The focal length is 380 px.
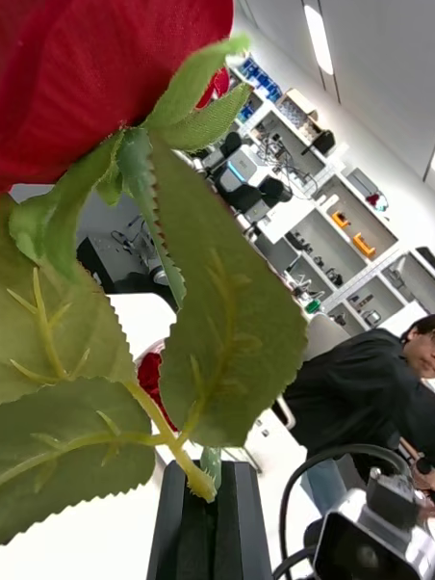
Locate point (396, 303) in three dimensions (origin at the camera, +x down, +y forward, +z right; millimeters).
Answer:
(194, 5315, 2518)

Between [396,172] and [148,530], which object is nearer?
[148,530]

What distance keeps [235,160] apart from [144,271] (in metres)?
0.946

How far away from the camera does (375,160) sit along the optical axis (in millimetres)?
5388

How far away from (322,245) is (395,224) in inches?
40.49

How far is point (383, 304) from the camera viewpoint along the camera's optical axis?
17.629ft

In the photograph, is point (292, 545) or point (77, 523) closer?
point (77, 523)

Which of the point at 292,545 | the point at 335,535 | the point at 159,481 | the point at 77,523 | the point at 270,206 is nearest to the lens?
the point at 335,535

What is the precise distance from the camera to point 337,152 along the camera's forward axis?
18.261ft

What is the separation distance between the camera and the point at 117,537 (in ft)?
1.578

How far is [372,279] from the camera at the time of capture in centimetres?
544.3

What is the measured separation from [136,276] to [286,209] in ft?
4.210

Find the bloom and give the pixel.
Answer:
[90,53]

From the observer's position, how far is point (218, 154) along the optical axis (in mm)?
2246

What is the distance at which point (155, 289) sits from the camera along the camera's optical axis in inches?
98.65

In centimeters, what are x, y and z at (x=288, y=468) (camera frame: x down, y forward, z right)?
(37.0, 78.6, 14.6)

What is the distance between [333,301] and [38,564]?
5.511 metres

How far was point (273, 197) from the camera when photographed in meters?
2.063
